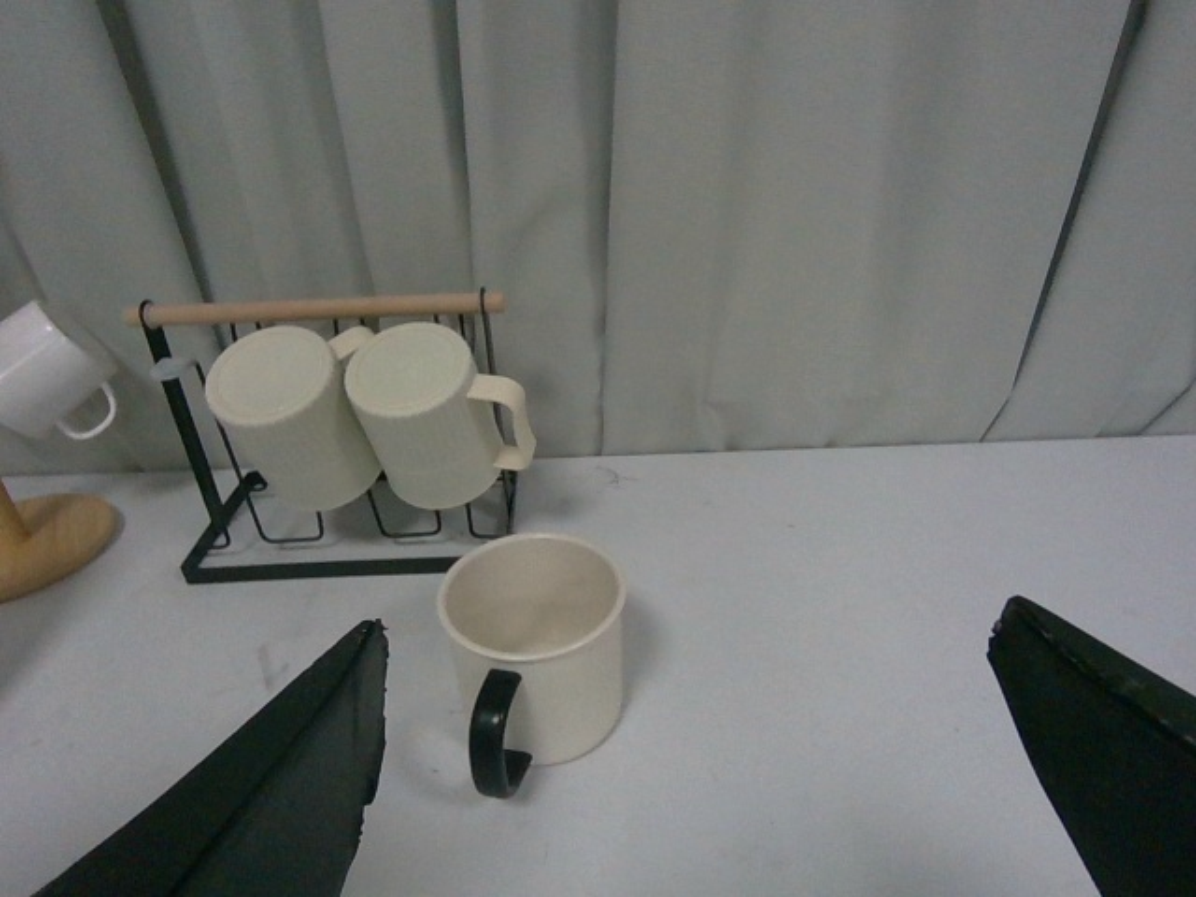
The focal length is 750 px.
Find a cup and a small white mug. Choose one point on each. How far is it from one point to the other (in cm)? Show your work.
Cup: at (529, 606), depth ≈ 43.0 cm
Small white mug: at (275, 393), depth ≈ 41.8 cm
Difference in the image plane ≈ 18.8 cm
Depth difference = 43.0 − 41.8 = 1.2 cm
Distance = √(difference in the image plane² + depth difference²) = √(18.8² + 1.2²) = 18.8 cm
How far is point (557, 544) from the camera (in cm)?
39.7
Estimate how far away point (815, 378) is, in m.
0.59
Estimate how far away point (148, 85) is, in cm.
46.2
